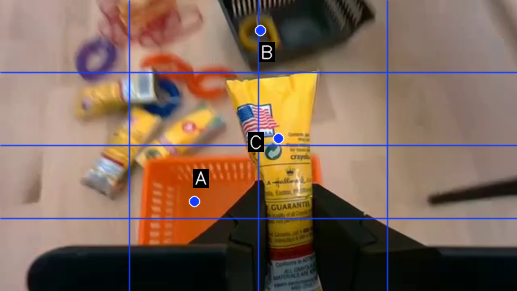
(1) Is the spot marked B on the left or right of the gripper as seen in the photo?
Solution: left
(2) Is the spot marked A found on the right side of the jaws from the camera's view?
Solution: no
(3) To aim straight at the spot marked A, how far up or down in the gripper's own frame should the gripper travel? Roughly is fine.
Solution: Nudge it 0.09m down.
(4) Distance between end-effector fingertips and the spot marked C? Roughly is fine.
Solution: It's 0.03m.
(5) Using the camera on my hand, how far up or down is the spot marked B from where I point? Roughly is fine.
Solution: 0.08m up in the wrist view.
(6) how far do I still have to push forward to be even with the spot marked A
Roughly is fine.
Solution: 0.14m ahead.
